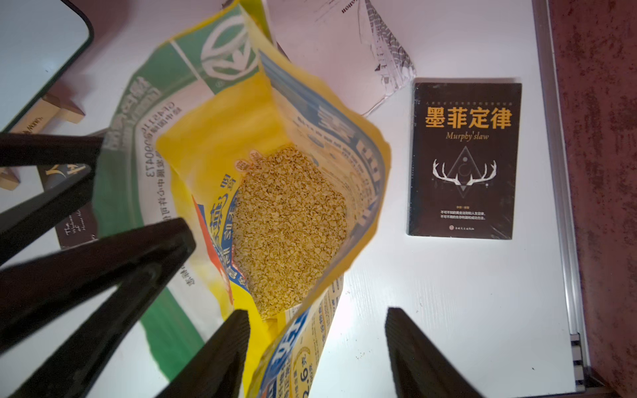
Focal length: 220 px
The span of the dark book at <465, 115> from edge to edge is 0.15 m.
